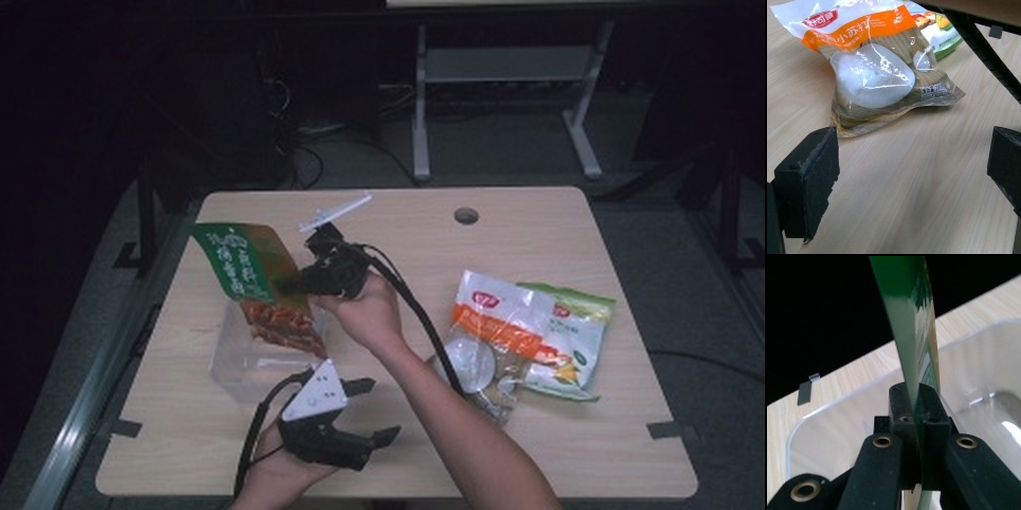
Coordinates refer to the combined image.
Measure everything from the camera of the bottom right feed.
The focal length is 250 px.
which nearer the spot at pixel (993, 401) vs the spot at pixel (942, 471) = The spot at pixel (942, 471).
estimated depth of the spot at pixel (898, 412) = 0.08 meters.
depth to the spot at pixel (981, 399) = 0.28 meters.
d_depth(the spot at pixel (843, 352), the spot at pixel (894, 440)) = 0.87 meters.
